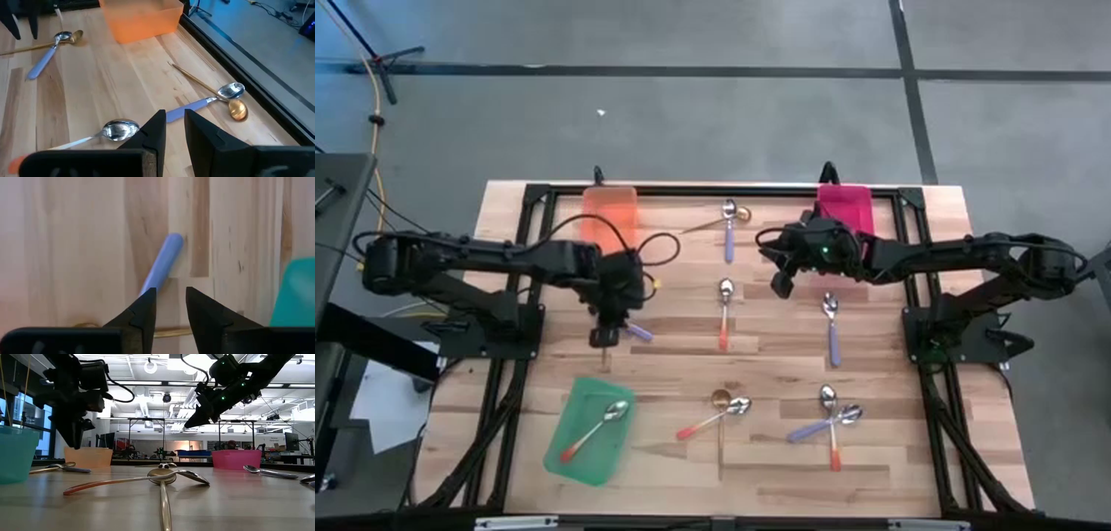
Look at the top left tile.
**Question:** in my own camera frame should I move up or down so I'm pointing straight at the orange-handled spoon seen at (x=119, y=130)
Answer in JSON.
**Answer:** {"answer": "down"}

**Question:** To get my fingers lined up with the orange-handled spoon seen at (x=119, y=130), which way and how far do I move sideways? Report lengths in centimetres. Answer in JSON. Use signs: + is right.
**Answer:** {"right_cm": -7.2}

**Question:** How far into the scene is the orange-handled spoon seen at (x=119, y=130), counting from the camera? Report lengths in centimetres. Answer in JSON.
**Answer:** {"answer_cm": 24.0}

